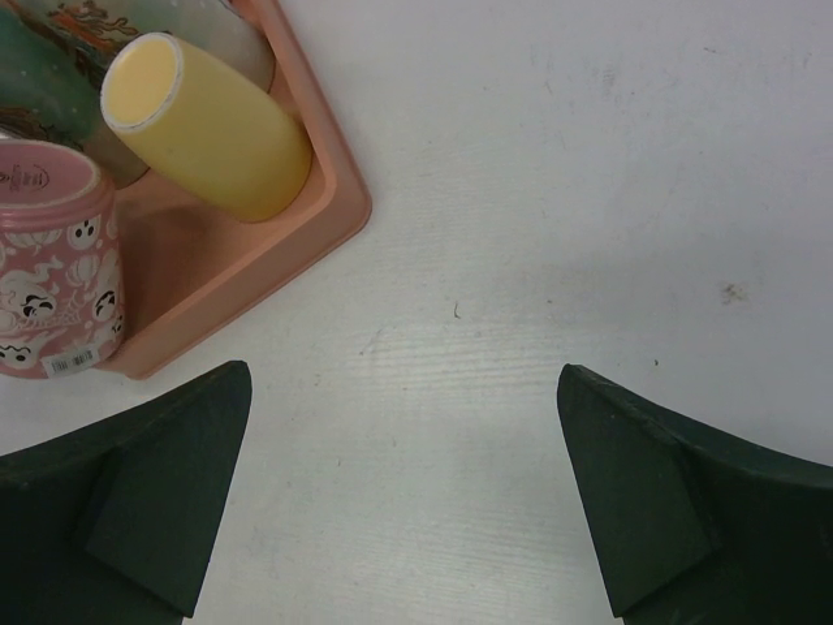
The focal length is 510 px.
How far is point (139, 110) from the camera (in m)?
0.256
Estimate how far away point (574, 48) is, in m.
0.311
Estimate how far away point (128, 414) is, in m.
0.100
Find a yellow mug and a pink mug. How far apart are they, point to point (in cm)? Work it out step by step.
Yellow mug: at (195, 120), depth: about 26.2 cm
Pink mug: at (61, 293), depth: about 28.3 cm
Gap in the image plane: about 12.2 cm
Depth gap = 28.3 - 26.2 = 2.1 cm
Straight-line distance = sqrt(gap in the image plane^2 + depth gap^2) = sqrt(12.2^2 + 2.1^2) = 12.4 cm
